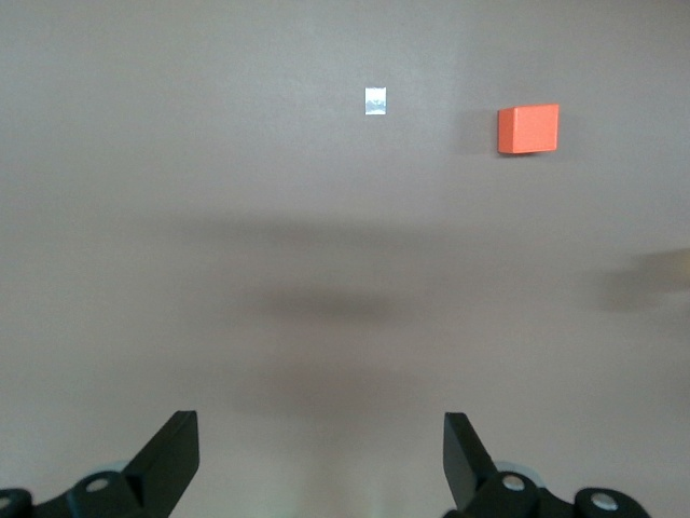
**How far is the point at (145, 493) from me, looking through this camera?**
4.5 inches

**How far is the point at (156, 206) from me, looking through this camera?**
20.1 inches

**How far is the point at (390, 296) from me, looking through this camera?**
21.5 inches

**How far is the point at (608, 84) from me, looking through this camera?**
18.9 inches

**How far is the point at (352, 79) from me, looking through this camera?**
18.7 inches

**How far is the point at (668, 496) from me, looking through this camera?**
25.3 inches

